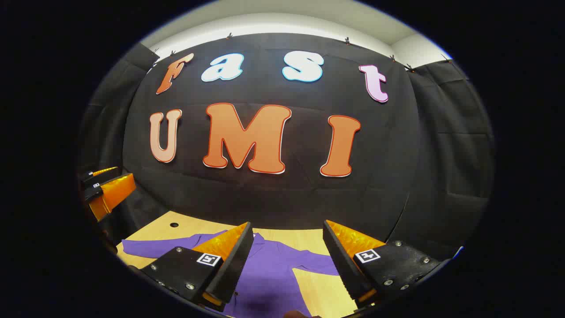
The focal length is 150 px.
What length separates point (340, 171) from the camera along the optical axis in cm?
58.3

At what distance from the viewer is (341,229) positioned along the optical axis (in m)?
0.11

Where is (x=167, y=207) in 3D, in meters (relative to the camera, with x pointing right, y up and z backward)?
(-0.698, -0.308, -0.601)

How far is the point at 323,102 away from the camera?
505mm

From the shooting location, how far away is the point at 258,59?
17.99 inches

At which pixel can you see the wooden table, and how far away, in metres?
[308,236], 0.626 metres

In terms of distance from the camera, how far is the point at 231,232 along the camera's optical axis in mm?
108

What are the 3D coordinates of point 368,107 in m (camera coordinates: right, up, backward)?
(0.390, 0.284, -0.520)

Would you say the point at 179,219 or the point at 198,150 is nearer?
the point at 198,150

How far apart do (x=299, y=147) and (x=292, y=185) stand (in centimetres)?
18.0

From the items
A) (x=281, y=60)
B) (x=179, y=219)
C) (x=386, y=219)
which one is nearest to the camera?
(x=281, y=60)

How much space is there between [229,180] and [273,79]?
1.658ft

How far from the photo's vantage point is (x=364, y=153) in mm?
570

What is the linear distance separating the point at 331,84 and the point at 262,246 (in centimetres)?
83.9

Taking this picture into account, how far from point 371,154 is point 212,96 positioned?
765 mm

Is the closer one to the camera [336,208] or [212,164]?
[212,164]

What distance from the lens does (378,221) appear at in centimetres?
68.6

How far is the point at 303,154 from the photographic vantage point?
0.55 m
